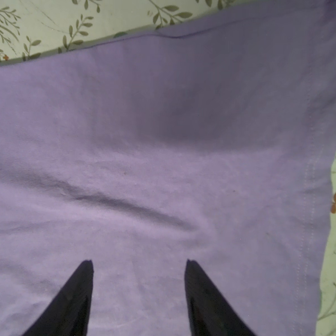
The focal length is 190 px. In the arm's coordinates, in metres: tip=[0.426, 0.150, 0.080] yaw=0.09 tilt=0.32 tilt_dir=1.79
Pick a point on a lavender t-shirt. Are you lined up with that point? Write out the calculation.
Lavender t-shirt: pixel (143, 145)
Where the gripper would land: (141, 214)
Gap right in the picture ≈ 0.001 m
Gap up in the picture ≈ 0.056 m
Picture right, in the arm's axes = (cos(yaw), sin(yaw)) = (cos(0.09), sin(0.09)) = (0.996, 0.090)
Picture up, in the arm's axes = (-sin(yaw), cos(yaw)) = (-0.090, 0.996)
Move = gap right × picture right + gap up × picture up = 0.001 × (0.996, 0.090) + 0.056 × (-0.090, 0.996) = (-0.004, 0.056) m
Target = tip + move = (0.426, 0.150) + (-0.004, 0.056) = (0.422, 0.206) m
Length of the move = √((-0.004)² + 0.056²) = 0.056 m
Lined up (within 0.02 m)? 0.056 ≥ 0.02, so no
